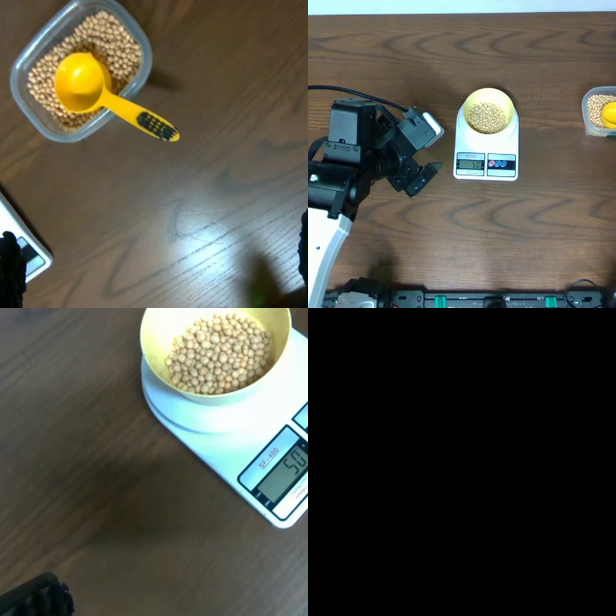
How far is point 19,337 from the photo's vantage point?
0.443 metres

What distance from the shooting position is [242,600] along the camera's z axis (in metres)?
0.289

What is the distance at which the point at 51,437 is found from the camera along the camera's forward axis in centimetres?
39.1

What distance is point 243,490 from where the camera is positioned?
296mm

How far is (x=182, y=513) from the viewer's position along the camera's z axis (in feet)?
1.071

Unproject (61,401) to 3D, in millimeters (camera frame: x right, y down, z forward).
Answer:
(-93, -63, 401)

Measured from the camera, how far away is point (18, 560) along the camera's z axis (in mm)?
362

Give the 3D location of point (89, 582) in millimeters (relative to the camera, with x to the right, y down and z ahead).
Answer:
(-56, 109, 335)

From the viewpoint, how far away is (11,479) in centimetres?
39.0

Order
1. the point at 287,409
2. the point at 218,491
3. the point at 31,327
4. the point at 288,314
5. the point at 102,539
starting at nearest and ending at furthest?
the point at 288,314 < the point at 287,409 < the point at 218,491 < the point at 102,539 < the point at 31,327

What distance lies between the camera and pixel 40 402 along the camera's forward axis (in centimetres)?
40.8

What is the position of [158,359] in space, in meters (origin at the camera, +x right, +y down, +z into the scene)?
(0.006, -0.086, 0.308)

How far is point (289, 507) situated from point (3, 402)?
32.0cm

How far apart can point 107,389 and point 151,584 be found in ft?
0.663

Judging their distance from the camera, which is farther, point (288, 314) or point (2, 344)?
point (2, 344)

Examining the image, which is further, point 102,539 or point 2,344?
point 2,344

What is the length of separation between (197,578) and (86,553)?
0.346 ft

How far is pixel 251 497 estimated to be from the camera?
29.3 cm

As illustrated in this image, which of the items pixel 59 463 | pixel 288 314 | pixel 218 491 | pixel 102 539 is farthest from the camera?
pixel 59 463

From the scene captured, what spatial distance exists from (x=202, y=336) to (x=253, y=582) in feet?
0.727

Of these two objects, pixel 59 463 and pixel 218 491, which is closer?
pixel 218 491

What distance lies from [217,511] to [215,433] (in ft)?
0.233

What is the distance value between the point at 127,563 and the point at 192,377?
175mm
